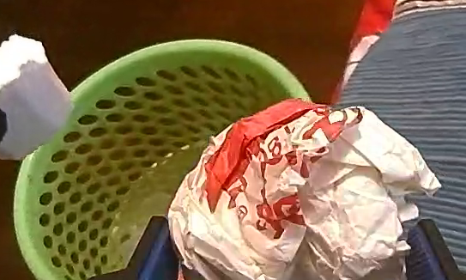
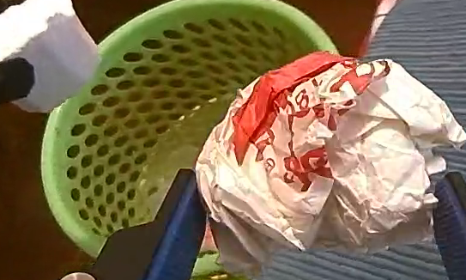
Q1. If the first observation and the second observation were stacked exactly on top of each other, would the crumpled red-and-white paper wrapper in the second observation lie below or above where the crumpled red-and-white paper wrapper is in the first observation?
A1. above

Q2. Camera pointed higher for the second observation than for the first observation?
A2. no

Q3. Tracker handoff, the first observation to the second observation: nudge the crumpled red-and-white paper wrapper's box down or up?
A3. up

